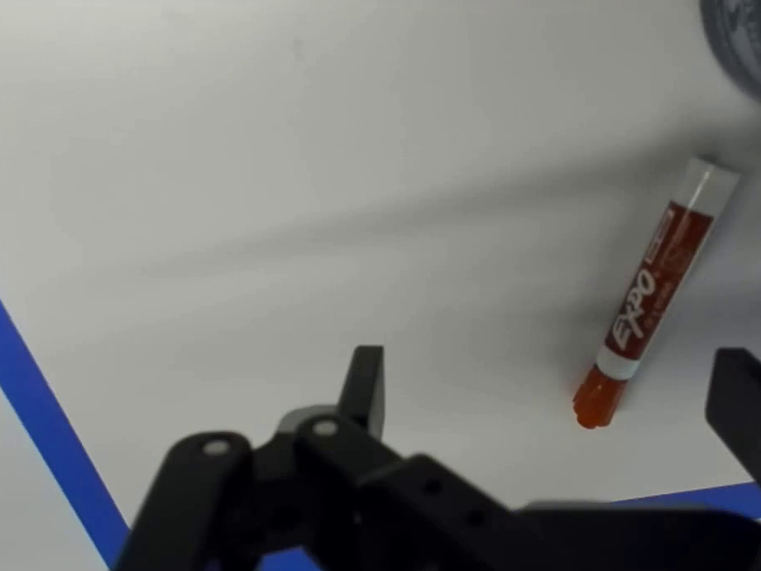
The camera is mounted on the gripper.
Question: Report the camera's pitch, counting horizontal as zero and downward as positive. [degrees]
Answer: 66

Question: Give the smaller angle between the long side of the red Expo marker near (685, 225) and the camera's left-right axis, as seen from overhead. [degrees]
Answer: 72

